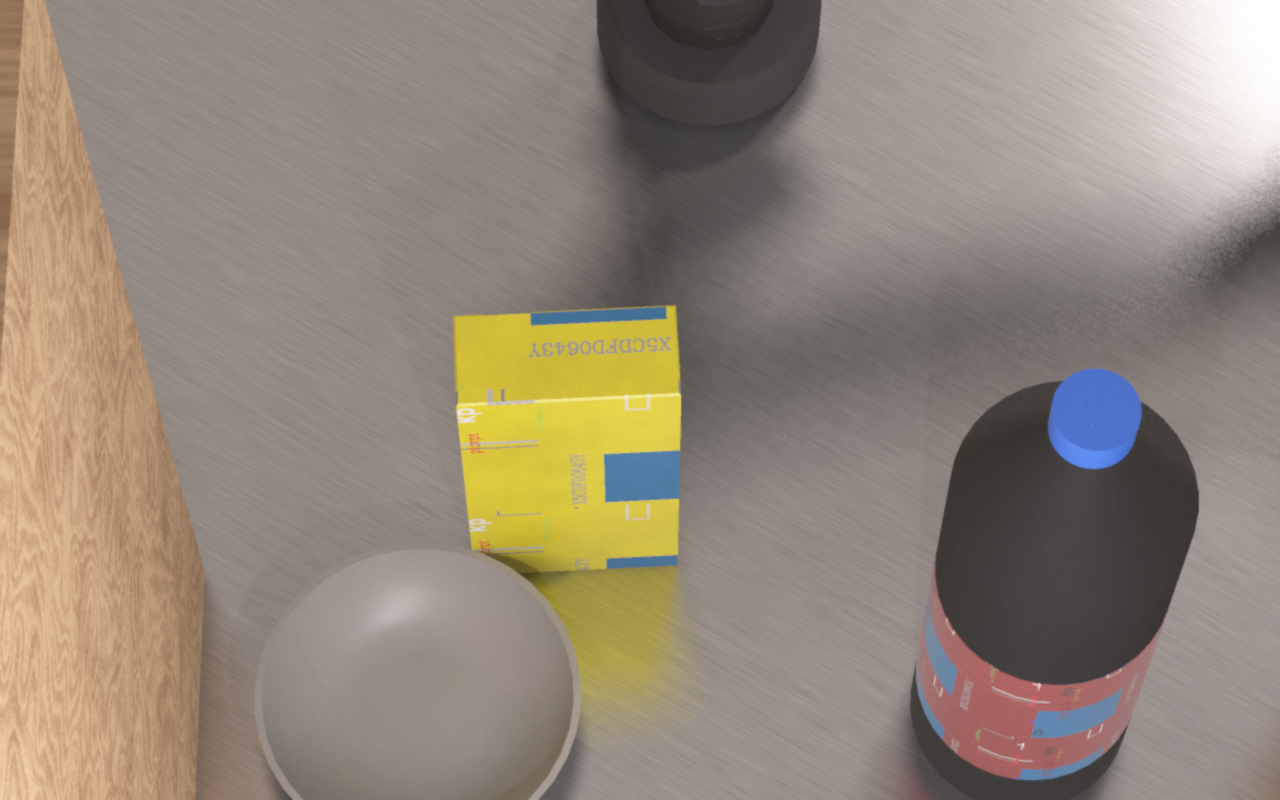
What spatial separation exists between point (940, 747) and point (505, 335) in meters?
0.252

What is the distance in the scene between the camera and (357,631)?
1.669 metres

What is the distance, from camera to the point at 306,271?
174.0cm

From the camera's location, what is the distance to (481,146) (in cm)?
176.3

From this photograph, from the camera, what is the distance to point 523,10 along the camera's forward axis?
5.867ft

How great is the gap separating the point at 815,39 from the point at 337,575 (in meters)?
0.316

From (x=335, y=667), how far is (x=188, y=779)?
3.11 inches

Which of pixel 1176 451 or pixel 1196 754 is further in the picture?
pixel 1196 754

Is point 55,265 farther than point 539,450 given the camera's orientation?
No

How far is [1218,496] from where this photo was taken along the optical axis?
1700mm

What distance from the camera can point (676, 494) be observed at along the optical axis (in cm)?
161.5

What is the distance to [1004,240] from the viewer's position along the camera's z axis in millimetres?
1745

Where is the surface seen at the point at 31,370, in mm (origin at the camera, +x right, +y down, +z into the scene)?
(-179, -9, 1209)

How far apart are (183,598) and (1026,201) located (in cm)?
40.5

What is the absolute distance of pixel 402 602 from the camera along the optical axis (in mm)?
1671

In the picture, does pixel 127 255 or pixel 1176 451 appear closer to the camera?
pixel 1176 451

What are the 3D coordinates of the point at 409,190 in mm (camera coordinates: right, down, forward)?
(-98, -89, 1755)

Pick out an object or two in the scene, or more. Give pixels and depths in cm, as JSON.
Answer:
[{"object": "box", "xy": [571, 436], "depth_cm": 155.4}]
